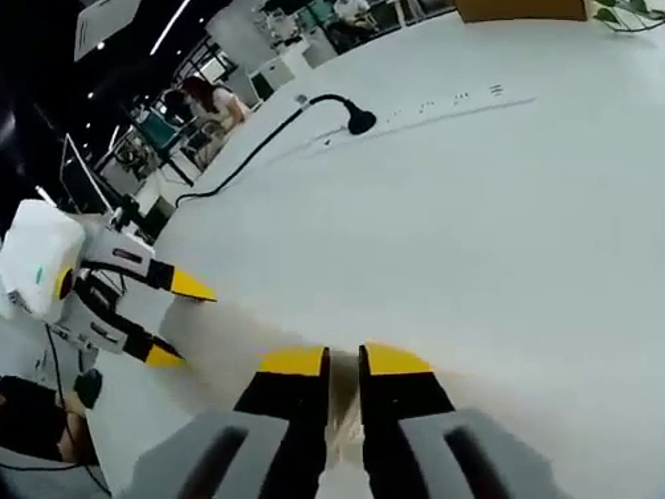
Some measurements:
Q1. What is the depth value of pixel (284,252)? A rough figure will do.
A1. 267 millimeters

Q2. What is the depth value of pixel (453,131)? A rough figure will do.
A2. 234 millimeters

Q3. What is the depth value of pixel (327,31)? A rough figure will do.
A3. 3270 millimeters

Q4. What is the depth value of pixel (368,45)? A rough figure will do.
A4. 668 millimeters

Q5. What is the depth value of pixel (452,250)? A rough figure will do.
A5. 169 millimeters

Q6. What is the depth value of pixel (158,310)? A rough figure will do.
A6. 357 millimeters

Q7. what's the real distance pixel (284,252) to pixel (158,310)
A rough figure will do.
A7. 251 millimeters

